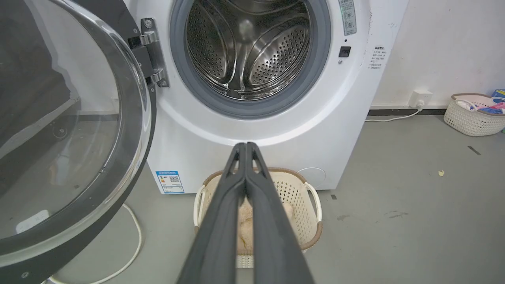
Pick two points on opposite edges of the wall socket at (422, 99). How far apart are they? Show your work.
True span: about 10.8 cm
Edge pixels: (409, 99), (430, 99)
Span in the image = 430 - 409 = 21 px
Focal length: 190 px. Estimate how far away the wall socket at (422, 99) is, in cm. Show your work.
Distance = focal length * true span / span in the image = 190 * 10.8 / 21 = 97.7 cm
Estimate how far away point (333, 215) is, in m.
0.62
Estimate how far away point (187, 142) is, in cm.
51.9
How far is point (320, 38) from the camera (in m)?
0.39
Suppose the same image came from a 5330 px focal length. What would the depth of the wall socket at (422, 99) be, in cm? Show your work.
Distance = focal length * true span / span in the image = 5330 * 10.8 / 21 = 2741.1 cm
